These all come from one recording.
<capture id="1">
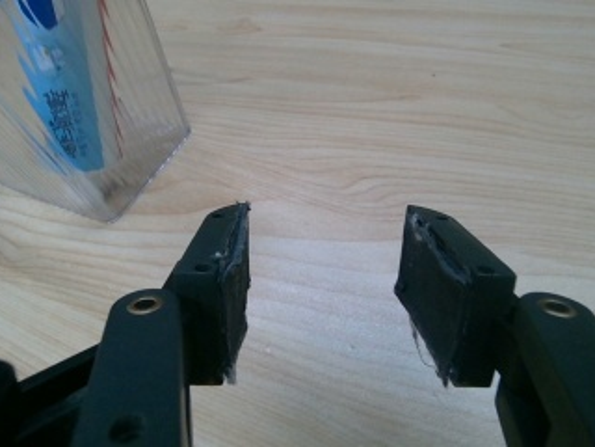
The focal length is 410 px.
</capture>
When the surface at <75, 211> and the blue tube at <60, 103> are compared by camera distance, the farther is the surface at <75, 211>.
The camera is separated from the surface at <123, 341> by 6.0 cm.
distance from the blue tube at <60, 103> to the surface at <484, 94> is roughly 21.7 cm
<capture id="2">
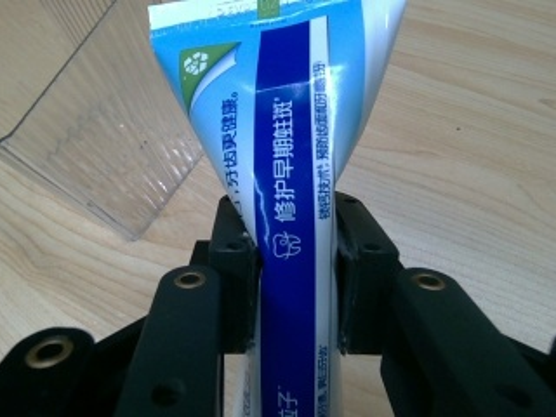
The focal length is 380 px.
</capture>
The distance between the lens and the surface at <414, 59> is 25.4 cm.
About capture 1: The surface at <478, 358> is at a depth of 7.7 cm.
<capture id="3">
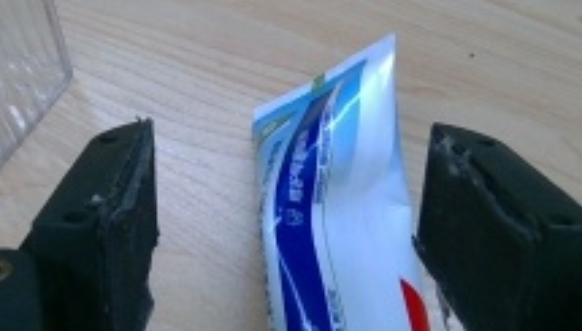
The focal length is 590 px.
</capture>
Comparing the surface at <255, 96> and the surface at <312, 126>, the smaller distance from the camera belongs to the surface at <312, 126>.
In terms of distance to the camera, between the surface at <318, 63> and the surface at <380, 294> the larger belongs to the surface at <318, 63>.
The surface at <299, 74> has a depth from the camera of 22.0 cm.
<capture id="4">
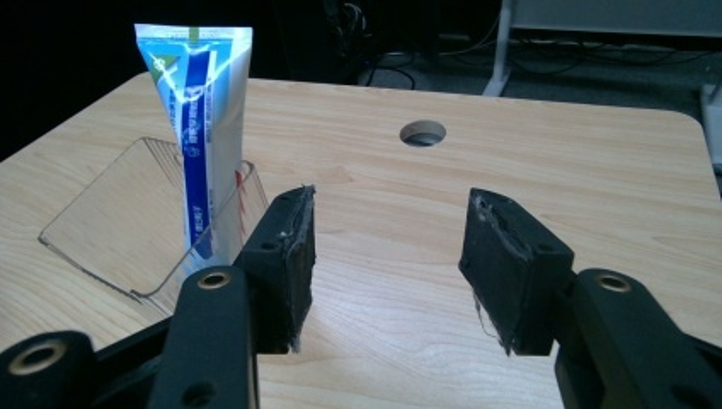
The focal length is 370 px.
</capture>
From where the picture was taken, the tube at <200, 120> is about 17.4 cm away.
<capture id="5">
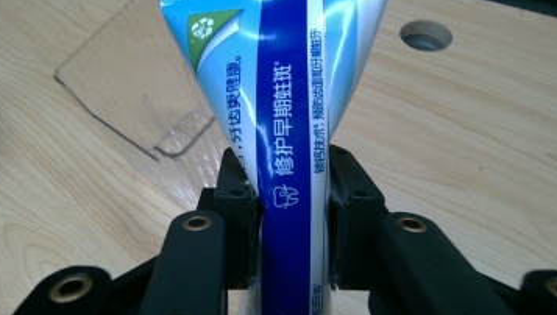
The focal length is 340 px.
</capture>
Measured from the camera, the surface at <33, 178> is 27.8 cm away.
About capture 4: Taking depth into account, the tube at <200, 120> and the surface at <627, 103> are 167.0 cm apart.
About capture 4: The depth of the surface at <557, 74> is 159.8 cm.
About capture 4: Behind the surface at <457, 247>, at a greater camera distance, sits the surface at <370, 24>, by 149.6 cm.
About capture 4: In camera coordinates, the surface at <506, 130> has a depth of 38.3 cm.
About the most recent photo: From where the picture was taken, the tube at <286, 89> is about 7.8 cm away.
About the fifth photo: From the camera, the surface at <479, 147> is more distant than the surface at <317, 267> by 19.3 cm.
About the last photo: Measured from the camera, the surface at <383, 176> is 26.2 cm away.
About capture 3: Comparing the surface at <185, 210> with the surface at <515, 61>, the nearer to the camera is the surface at <185, 210>.
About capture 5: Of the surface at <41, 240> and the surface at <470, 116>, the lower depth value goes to the surface at <41, 240>.
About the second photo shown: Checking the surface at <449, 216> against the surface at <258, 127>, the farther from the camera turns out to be the surface at <449, 216>.
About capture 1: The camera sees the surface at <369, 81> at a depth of 25.5 cm.
